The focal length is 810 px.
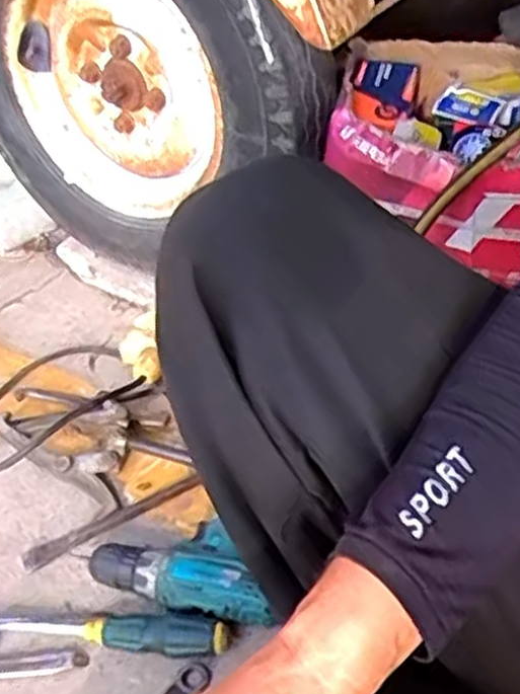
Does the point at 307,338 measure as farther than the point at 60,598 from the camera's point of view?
No

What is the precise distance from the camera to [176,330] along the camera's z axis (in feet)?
1.47

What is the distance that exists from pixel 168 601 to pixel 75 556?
4.78 inches

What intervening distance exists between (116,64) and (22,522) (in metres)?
0.54

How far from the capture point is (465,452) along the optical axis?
0.35 meters

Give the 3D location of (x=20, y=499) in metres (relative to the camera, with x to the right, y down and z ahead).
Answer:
(-0.253, 0.161, 0.871)

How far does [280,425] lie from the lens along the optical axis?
40.7cm

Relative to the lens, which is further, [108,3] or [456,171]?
[108,3]

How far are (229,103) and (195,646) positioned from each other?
0.54 meters

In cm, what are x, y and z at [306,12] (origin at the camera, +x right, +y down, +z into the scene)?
(4.4, -31.2, 73.3)

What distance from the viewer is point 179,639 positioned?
0.72 m

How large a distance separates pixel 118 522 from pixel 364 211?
0.52 meters

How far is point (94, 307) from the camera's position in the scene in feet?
3.60

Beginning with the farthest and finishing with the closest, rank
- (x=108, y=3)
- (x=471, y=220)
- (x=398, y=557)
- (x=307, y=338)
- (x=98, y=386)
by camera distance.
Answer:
(x=98, y=386), (x=108, y=3), (x=471, y=220), (x=307, y=338), (x=398, y=557)

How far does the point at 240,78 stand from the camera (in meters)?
0.82

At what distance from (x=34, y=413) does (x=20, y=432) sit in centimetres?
3.6

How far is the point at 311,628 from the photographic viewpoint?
31.3 cm

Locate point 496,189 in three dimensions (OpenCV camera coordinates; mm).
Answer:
(227, -151, 762)

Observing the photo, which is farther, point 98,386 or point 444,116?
point 98,386

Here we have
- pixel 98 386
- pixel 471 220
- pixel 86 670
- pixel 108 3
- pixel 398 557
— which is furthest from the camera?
pixel 98 386

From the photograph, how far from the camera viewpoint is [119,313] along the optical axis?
1.10 m

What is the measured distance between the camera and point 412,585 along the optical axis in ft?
1.06

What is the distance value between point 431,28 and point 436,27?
0.01m
